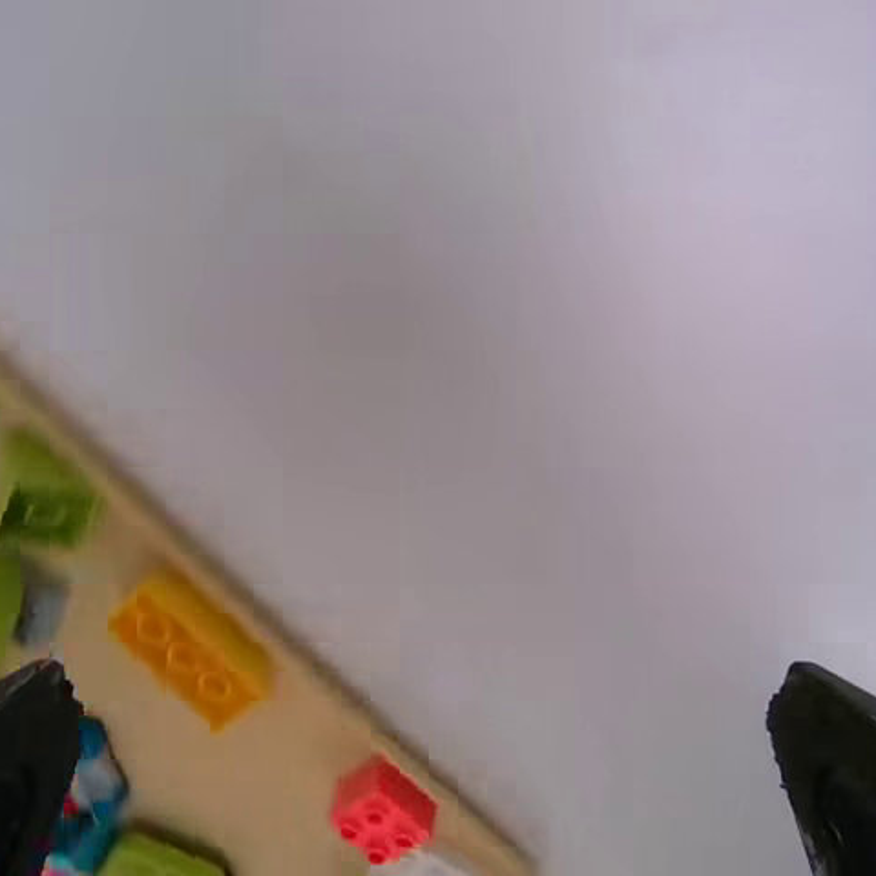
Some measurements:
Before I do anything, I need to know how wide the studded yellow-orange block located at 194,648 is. approximately 3.7 cm
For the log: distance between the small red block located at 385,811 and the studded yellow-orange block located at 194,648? approximately 10.1 cm
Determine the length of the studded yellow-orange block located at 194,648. approximately 6.1 cm
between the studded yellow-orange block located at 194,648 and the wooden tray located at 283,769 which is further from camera the wooden tray
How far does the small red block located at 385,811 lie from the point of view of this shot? approximately 28.3 cm
